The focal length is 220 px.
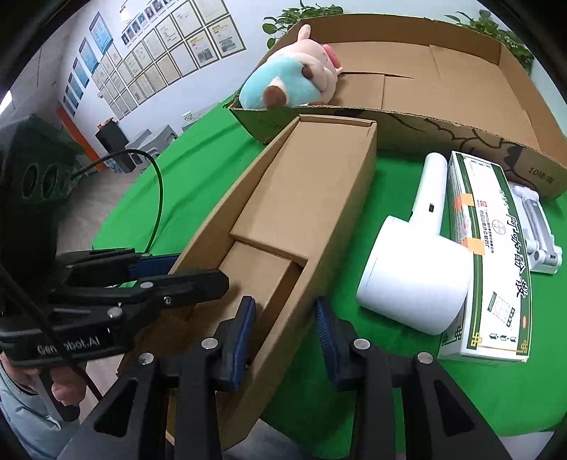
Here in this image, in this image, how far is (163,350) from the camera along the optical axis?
12.1 cm

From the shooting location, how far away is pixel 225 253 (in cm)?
16.0

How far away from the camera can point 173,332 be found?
13.1 cm

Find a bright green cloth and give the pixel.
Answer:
(198,170)

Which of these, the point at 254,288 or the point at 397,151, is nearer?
the point at 254,288

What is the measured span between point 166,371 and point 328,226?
11.0 centimetres

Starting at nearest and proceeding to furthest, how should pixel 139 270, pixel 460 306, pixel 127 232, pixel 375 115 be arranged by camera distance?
1. pixel 460 306
2. pixel 139 270
3. pixel 375 115
4. pixel 127 232

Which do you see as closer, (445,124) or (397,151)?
(445,124)

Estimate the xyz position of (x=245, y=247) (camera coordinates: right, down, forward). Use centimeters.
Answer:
(-3.1, 0.1, 16.0)

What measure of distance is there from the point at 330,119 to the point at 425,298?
0.18 meters

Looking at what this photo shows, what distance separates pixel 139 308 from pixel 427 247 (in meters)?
0.16

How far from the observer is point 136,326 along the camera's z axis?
0.08m

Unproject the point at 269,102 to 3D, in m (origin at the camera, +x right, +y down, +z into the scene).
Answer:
(-0.020, -0.168, 0.212)

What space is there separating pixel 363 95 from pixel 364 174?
17.4 cm

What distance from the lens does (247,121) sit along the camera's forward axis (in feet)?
0.84

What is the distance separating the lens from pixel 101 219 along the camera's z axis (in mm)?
2060

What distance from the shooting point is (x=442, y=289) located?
99mm

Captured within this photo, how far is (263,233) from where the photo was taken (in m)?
0.15
